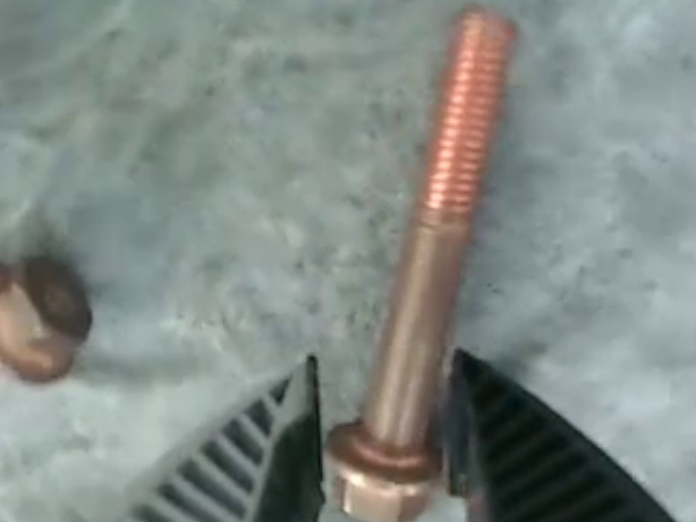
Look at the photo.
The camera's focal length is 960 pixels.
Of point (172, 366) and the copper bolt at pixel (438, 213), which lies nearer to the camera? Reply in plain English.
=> the copper bolt at pixel (438, 213)
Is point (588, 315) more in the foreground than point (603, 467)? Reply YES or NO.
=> NO.
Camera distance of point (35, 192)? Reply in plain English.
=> It's 5.7 inches away.
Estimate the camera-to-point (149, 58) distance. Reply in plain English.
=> Roughly 5.3 inches.
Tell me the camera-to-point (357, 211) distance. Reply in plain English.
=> About 5.5 inches.
